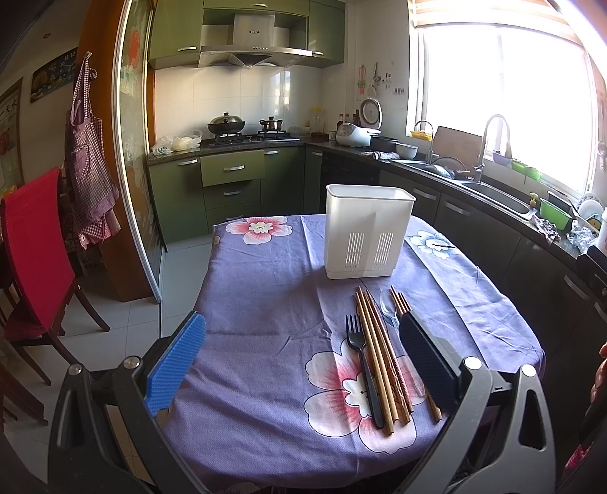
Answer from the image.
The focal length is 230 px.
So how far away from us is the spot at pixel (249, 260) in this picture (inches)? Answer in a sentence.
Relative to the camera, the spot at pixel (249, 260) sits at a depth of 18.1 inches.

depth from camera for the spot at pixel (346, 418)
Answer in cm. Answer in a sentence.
The range from the camera to the spot at pixel (346, 418) is 20.3 centimetres.

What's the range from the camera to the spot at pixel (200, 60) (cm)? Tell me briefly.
The depth of the spot at pixel (200, 60) is 131.6 centimetres.

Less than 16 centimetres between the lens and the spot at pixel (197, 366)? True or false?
false

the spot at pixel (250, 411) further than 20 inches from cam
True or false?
false

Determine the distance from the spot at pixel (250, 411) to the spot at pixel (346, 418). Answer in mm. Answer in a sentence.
A straight line from the spot at pixel (250, 411) to the spot at pixel (346, 418) would be 104 millimetres long.

